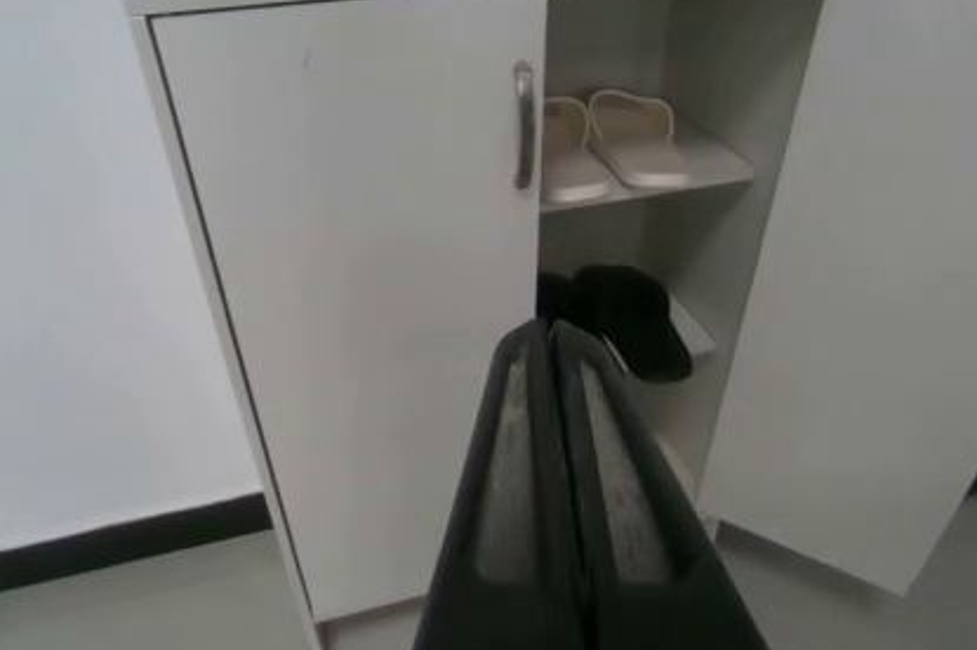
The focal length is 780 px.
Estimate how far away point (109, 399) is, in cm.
82.6
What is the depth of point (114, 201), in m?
0.702
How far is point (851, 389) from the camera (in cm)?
67.8
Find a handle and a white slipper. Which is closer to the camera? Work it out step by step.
Handle: pixel (523, 67), depth ≈ 47.1 cm
White slipper: pixel (634, 147), depth ≈ 66.1 cm
Comparison: 47.1 < 66.1
Answer: handle
